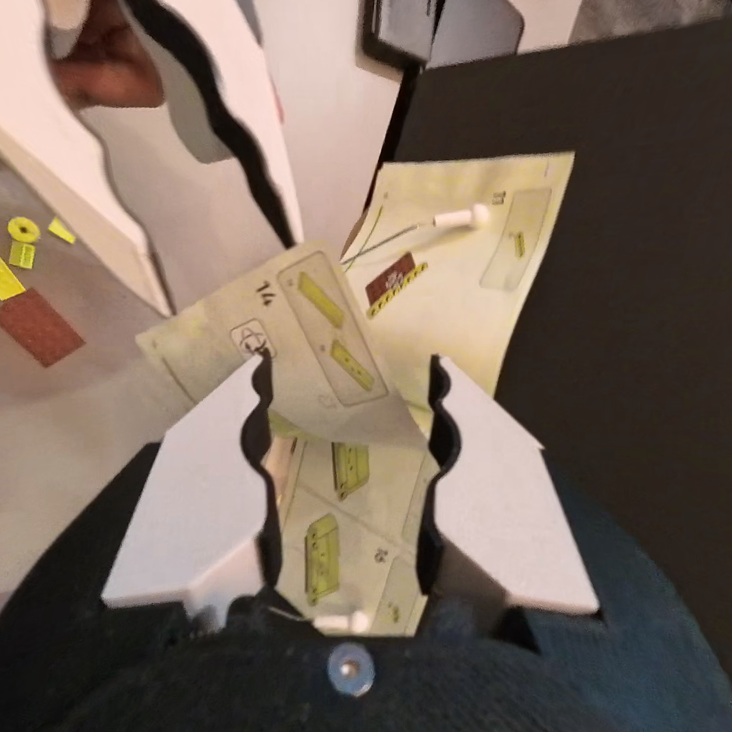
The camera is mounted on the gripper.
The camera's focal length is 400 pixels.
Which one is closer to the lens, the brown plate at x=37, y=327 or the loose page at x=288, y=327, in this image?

It looks like the loose page is nearer.

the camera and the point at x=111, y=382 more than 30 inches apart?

no

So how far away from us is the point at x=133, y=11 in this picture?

Around 5.0 inches.

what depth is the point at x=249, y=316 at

Approximately 5.7 inches.

